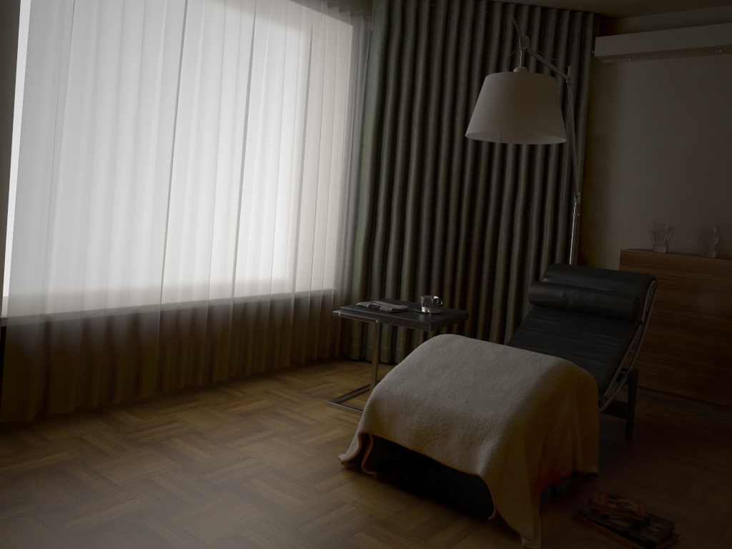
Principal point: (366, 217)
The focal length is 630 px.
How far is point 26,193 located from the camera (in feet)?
8.60

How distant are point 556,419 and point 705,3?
300cm

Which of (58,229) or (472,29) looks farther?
(472,29)

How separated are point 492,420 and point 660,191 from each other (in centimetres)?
268

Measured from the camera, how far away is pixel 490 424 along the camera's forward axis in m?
2.16

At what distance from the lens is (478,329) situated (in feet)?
14.3

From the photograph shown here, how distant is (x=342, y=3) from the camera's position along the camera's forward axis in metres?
4.12

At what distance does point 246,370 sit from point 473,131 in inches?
74.3

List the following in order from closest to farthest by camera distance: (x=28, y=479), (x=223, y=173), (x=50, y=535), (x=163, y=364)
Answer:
1. (x=50, y=535)
2. (x=28, y=479)
3. (x=163, y=364)
4. (x=223, y=173)

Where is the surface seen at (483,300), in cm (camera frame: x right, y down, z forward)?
(81, 57, 435)

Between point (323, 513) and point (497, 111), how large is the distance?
5.63ft

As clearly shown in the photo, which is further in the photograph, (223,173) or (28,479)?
(223,173)

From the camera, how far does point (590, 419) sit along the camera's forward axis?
2.62 metres

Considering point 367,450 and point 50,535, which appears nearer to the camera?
point 50,535

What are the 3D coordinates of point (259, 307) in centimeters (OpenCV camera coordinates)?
(-62, 52, 367)

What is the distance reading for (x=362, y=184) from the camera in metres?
4.22

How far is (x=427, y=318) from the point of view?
10.3 ft

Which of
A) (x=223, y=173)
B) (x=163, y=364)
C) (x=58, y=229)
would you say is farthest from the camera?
(x=223, y=173)

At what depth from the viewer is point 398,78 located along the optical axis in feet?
13.9

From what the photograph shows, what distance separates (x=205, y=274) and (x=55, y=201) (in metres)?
0.86

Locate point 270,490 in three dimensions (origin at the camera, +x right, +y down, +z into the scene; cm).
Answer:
(-35, 99, 230)

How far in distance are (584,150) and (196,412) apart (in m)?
2.99

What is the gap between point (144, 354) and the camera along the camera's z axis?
3.07 m
